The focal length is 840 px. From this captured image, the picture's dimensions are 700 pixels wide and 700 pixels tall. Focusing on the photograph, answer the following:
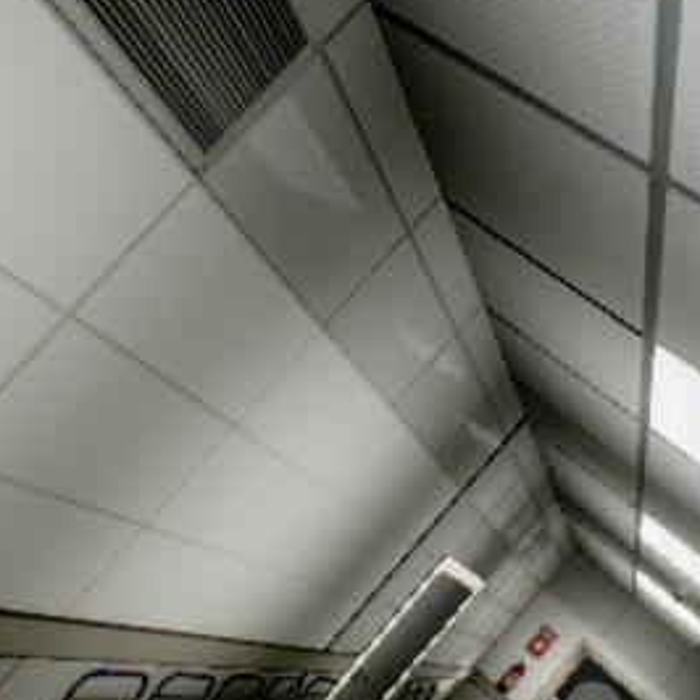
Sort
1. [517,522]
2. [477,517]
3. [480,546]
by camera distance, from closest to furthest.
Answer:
[477,517], [480,546], [517,522]

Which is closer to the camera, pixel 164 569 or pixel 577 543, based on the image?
pixel 164 569

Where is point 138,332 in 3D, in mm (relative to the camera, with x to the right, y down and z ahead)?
(-610, -38, 2573)

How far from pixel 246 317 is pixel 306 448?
1034mm

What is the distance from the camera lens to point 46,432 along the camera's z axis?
2542 mm

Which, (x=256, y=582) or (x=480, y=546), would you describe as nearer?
(x=256, y=582)

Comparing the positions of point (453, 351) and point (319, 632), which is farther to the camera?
point (319, 632)

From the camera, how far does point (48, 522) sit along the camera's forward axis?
2785 mm

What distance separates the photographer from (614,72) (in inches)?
70.2

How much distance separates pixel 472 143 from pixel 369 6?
1.62ft

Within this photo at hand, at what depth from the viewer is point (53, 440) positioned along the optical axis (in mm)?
2584

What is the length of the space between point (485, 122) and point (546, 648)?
9835 millimetres

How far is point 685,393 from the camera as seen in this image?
2987 mm

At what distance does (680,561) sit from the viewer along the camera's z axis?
19.3ft

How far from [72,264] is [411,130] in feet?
4.16

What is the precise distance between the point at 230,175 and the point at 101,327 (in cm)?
56

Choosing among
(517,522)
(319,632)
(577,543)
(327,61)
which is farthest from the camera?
(577,543)

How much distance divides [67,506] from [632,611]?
31.6ft

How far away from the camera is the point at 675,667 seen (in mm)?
10233

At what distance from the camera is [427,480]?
5153mm

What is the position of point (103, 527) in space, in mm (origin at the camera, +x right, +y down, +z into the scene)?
(-850, 636, 3016)

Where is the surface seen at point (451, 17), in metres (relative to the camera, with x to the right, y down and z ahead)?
(0.26, -0.81, 2.14)

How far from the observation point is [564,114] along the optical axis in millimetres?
2080
